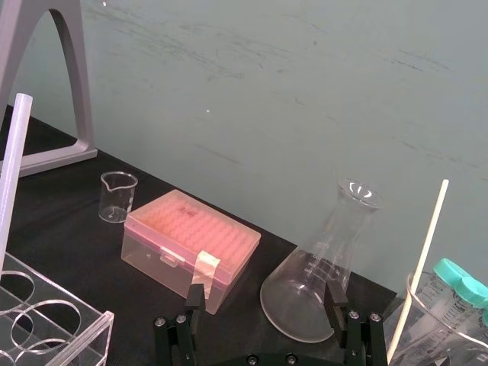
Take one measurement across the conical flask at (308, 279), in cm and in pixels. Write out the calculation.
Real span ≈ 15.6 cm
Endpoints: (287, 335), (346, 179)
Span in the image = √((346 - 287)² + (335 - 179)²) = 167 px
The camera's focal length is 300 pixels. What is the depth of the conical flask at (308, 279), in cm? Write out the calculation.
Depth = focal length × real span / span in the image = 300 × 15.6 / 167 = 28.0 cm
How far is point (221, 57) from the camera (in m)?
0.633
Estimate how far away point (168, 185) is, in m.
0.459
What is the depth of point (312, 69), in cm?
58.3
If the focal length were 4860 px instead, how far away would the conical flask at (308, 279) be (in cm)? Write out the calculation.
Depth = focal length × real span / span in the image = 4860 × 15.6 / 167 = 454.0 cm
